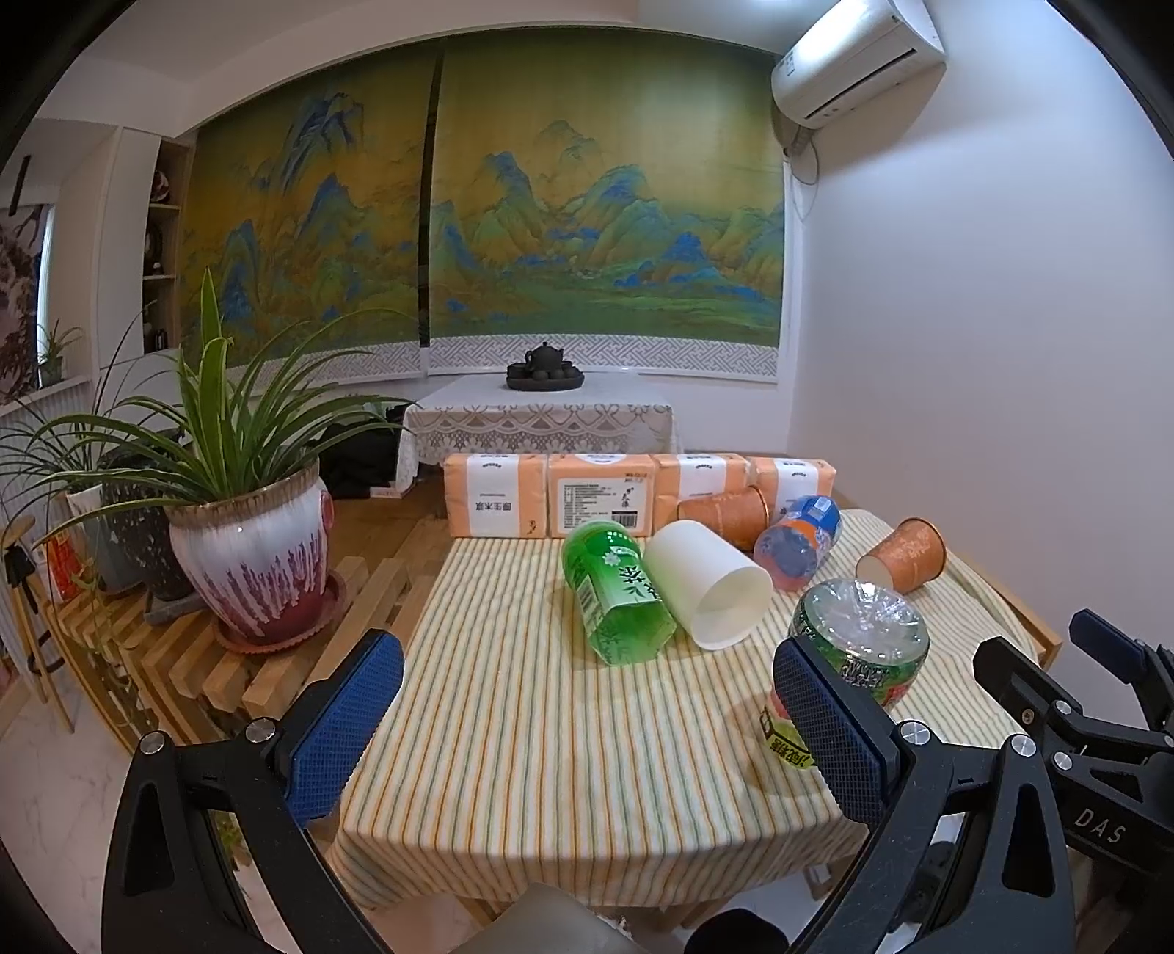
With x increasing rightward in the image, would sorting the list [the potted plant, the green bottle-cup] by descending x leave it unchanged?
no
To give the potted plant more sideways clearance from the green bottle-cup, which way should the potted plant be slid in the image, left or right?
left
